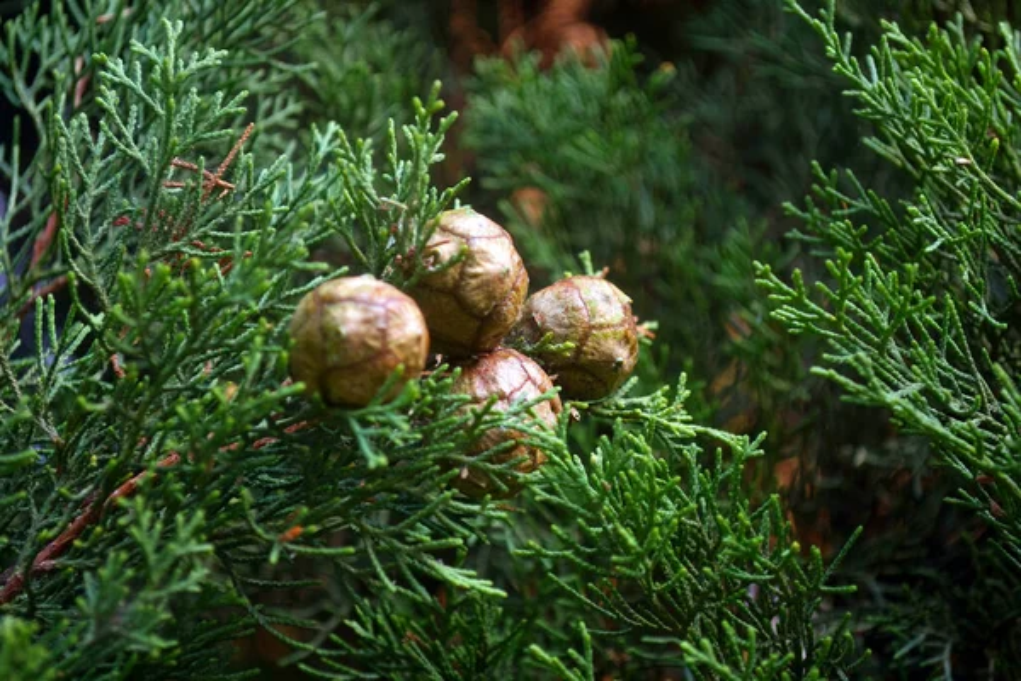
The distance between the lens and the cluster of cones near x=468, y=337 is 304 millimetres.
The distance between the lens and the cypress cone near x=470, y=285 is 299 millimetres.
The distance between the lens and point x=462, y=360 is 311 millimetres.
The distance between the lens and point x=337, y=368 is 280 millimetres.
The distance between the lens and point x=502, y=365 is 309 millimetres.
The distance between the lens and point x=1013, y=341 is 389 millimetres.
